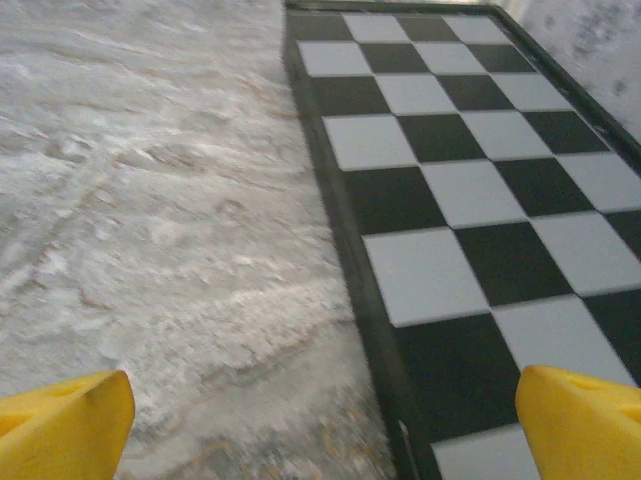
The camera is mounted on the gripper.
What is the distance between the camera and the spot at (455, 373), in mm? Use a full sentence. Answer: From the viewpoint of this photo, the spot at (455, 373) is 132 mm away.
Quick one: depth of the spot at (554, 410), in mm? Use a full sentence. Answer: Along the camera's viewing axis, the spot at (554, 410) is 81 mm out.
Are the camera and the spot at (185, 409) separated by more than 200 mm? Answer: no
